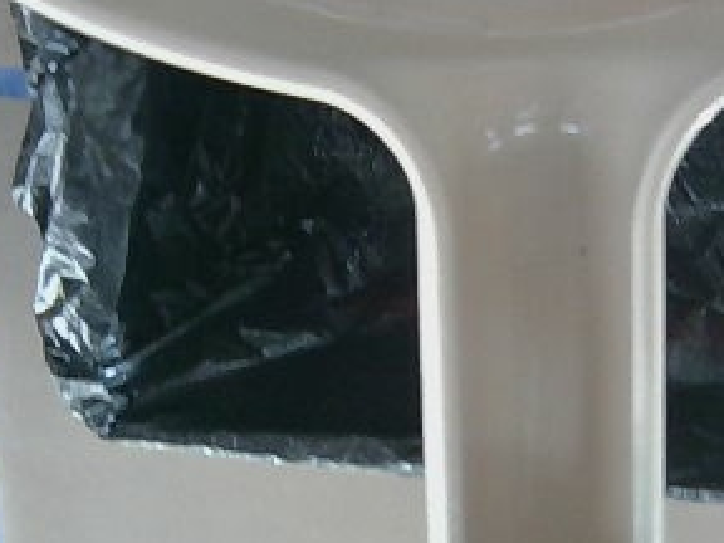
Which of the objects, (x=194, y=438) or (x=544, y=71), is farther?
(x=194, y=438)

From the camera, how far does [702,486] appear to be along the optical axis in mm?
377

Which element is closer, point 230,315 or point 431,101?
point 431,101

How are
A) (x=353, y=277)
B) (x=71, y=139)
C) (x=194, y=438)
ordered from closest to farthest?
1. (x=71, y=139)
2. (x=194, y=438)
3. (x=353, y=277)

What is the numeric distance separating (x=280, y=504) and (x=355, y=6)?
1.055 ft

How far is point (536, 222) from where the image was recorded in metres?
0.137

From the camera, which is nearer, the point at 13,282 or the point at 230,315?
the point at 230,315

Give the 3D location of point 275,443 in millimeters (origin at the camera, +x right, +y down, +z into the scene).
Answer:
(-26, 52, 351)

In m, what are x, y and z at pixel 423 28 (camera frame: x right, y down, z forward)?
(0.008, -0.031, 0.153)

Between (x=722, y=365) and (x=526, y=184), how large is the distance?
25.9 cm

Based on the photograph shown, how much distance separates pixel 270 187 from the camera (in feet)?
1.202

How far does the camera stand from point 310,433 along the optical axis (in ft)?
1.154

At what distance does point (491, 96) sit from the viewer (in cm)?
13.9

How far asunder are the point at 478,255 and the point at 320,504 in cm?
32.8

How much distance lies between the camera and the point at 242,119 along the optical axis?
0.361 meters

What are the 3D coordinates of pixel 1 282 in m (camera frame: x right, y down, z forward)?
(-0.134, 0.005, 0.448)

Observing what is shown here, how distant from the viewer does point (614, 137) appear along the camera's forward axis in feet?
0.448

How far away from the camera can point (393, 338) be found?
37.0 cm

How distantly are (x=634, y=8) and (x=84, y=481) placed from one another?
364mm

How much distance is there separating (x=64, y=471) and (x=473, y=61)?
1.202 ft

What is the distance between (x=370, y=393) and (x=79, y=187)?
106mm

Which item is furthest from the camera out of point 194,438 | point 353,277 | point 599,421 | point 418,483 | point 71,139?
point 418,483

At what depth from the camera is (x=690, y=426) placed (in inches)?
14.81
